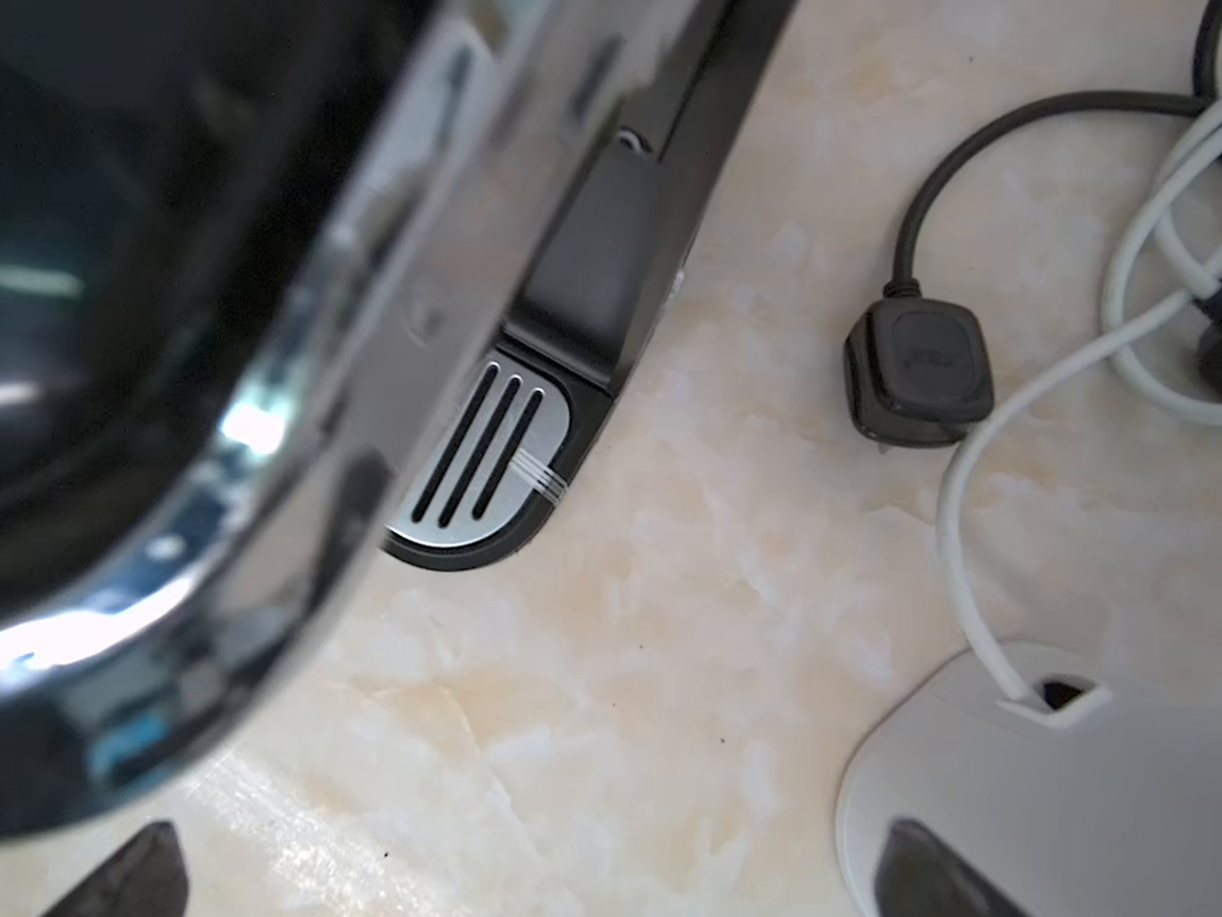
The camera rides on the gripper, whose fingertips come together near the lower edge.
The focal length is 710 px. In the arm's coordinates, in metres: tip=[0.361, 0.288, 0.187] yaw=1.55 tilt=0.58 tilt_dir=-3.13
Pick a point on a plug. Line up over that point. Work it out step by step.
Plug: at (921, 383)
Where the gripper would land: (543, 671)
Gap right in the image ≈ 0.124 m
Gap up in the image ≈ 0.094 m
Image right, in the arm's axes = (cos(yaw), sin(yaw)) = (cos(1.55), sin(1.55)) = (0.021, 1.000)
Image up, in the arm's axes = (-sin(yaw), cos(yaw)) = (-1.000, 0.021)
Move = gap right * image right + gap up * image up = 0.124 * (0.021, 1.000) + 0.094 * (-1.000, 0.021) = (-0.091, 0.126) m
Goal = tip + move = (0.361, 0.288) + (-0.091, 0.126) = (0.270, 0.414) m
Distance to move = sqrt((-0.091)^2 + 0.126^2) = 0.155 m
Lined up to begin with (within 0.02 m)? 0.155 >= 0.02, so no
